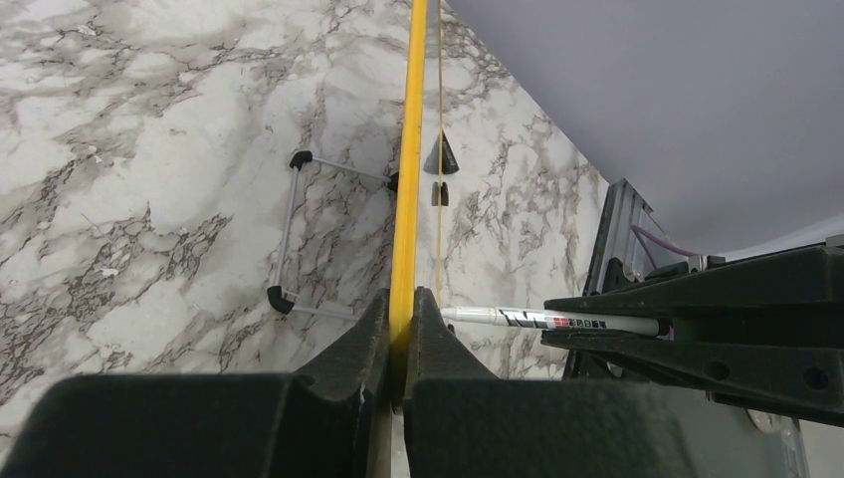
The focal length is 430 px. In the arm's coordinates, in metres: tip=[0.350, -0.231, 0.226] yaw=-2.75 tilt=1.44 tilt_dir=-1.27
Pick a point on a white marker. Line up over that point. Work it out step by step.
White marker: pixel (497, 316)
Spot straight below the gripper: (248, 402)
Gap right in the picture ≈ 0.076 m
Gap up in the picture ≈ 0.021 m
Picture right, in the arm's axes = (cos(yaw), sin(yaw)) = (cos(-2.75), sin(-2.75)) = (-0.924, -0.382)
Picture up, in the arm's axes = (-sin(yaw), cos(yaw)) = (0.382, -0.924)
Move = gap right · picture right + gap up · picture up = 0.076 · (-0.924, -0.382) + 0.021 · (0.382, -0.924) = (-0.062, -0.048) m
Target = tip + move = (0.350, -0.231) + (-0.062, -0.048) = (0.288, -0.279) m
Length of the move = √((-0.062)² + (-0.048)²) = 0.078 m
Lined up before the move (within 0.02 m)? 0.078 ≥ 0.02, so no
